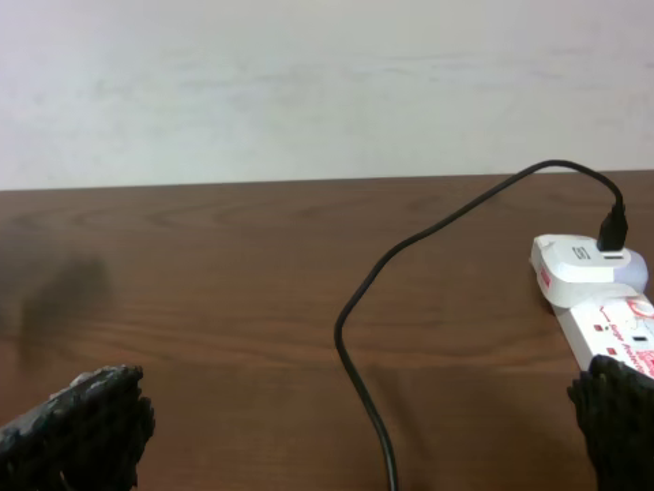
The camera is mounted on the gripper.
The z-distance from the camera to the white adapter at pixel (586,259) is 31 cm.
The real-world distance between the white adapter at pixel (586,259) and the spot at (402,52) is approximately 34 cm.
Of the spot at (179,321) and the spot at (230,452), the one nearer the lens is the spot at (230,452).
The spot at (354,306) appears at a camera distance of 38 cm.
The 3D distance between the spot at (179,321) and the spot at (510,113) comes to 46 cm.
In this image, the depth of the spot at (402,52) is roughly 53 cm.
The distance between the lens and the spot at (510,113) is 55 cm.
